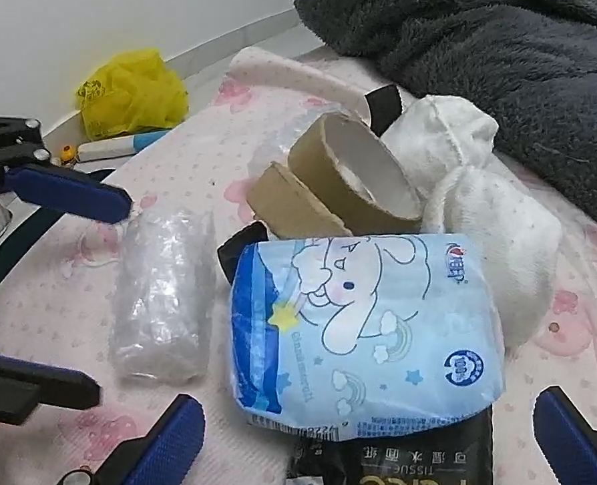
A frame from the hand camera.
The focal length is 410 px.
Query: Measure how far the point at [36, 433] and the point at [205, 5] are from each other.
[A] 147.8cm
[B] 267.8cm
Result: A
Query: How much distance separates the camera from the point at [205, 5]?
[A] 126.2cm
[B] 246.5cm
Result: A
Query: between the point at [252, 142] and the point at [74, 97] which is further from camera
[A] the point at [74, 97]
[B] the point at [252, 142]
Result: A
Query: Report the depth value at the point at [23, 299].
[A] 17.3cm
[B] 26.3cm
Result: A
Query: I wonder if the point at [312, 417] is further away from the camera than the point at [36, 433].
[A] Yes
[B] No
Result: B
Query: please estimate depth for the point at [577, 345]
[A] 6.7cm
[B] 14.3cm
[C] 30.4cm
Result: B
